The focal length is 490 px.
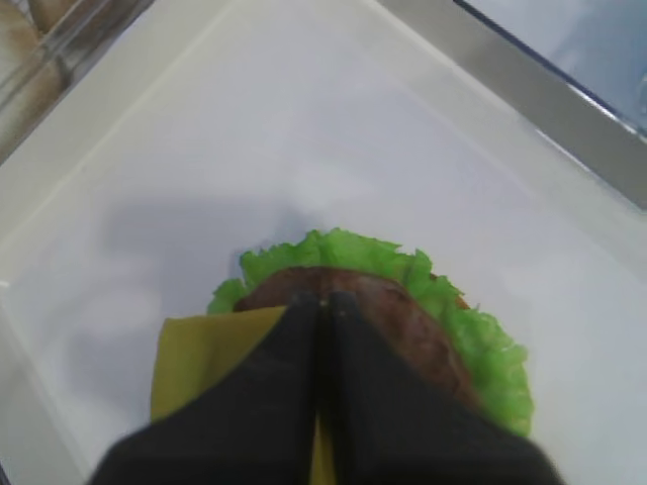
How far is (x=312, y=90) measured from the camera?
0.723 ft

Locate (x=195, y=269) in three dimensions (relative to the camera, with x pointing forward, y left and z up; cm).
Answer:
(21.7, 5.7, -1.9)

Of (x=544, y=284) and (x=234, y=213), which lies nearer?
(x=544, y=284)

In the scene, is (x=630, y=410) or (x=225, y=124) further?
(x=225, y=124)

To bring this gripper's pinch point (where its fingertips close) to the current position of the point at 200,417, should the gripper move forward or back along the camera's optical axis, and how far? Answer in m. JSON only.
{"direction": "back", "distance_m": 0.059}

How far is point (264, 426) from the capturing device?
0.061m

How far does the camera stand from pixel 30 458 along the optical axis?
203 millimetres

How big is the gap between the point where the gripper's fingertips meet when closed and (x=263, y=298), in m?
0.040

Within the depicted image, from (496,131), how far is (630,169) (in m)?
0.048

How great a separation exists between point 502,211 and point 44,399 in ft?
0.696

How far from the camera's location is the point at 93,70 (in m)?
0.224

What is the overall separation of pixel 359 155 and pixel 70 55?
5.36 inches

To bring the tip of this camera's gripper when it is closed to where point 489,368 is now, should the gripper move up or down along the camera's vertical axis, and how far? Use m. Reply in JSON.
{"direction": "down", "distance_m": 0.019}

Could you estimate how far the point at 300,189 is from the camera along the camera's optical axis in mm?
211

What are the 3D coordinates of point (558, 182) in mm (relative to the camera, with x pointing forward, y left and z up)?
(183, -86, 17)

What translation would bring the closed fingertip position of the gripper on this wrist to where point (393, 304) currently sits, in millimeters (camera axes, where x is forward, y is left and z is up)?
(25, -21, 2)

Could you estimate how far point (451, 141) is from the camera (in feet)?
0.648

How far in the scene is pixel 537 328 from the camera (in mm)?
175

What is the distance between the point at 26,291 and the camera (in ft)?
0.789

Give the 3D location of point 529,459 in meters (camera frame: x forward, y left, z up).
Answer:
(0.052, -0.021, -0.024)

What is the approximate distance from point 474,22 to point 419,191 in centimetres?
6.5

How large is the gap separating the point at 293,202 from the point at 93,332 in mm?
109

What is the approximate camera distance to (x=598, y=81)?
0.615ft

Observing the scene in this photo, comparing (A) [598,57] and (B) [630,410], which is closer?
(B) [630,410]

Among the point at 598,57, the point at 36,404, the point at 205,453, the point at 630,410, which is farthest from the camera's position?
the point at 36,404

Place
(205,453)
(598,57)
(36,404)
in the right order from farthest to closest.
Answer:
(36,404)
(598,57)
(205,453)

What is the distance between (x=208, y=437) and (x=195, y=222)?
6.81 inches
